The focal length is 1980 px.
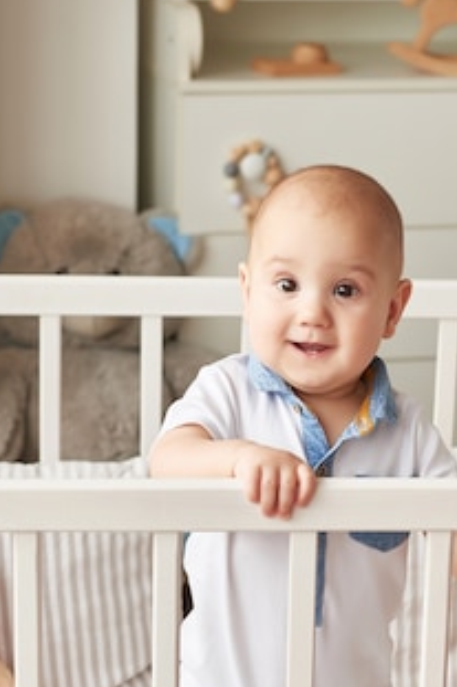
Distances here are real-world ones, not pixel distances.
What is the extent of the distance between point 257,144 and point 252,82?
92 mm

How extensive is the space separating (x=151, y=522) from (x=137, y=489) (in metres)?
0.02

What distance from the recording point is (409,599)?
1.92 m

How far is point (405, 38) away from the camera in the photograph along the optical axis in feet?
11.2

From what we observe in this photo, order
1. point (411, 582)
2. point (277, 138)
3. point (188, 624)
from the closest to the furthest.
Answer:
point (188, 624), point (411, 582), point (277, 138)

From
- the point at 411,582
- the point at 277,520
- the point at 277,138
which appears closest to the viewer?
the point at 277,520

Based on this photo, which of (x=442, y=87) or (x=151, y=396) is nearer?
(x=151, y=396)

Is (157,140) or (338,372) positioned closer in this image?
(338,372)

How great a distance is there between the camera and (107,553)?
1.85 m

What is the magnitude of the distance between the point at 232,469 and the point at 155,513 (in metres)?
0.09

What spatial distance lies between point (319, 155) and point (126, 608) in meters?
1.33

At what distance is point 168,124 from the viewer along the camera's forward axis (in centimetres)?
315

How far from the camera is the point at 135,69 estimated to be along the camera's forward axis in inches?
123

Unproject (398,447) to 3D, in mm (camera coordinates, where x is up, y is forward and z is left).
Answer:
(-79, 1508, -130)

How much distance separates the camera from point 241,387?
1495mm

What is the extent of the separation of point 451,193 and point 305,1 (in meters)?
0.47

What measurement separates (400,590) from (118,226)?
163 centimetres

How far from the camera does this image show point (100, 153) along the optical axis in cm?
315

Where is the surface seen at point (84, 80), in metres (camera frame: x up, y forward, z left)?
(0.41, 3.11, 0.22)

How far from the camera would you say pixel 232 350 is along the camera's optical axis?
3.18 meters

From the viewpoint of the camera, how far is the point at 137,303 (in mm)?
1880

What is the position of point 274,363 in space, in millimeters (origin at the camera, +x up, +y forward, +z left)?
(-15, 1449, -34)
